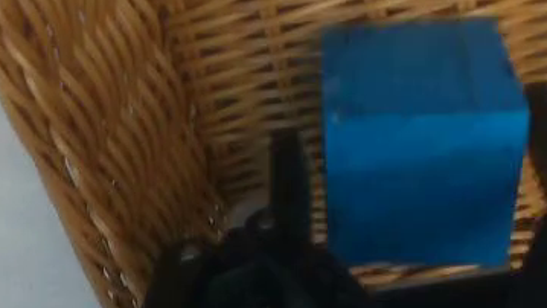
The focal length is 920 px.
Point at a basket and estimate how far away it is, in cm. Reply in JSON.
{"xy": [145, 23], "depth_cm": 25.9}
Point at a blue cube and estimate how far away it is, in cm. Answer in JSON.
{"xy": [427, 116], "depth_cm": 21.3}
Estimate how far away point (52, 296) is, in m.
0.347
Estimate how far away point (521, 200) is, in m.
0.307
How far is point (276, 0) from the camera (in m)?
0.259
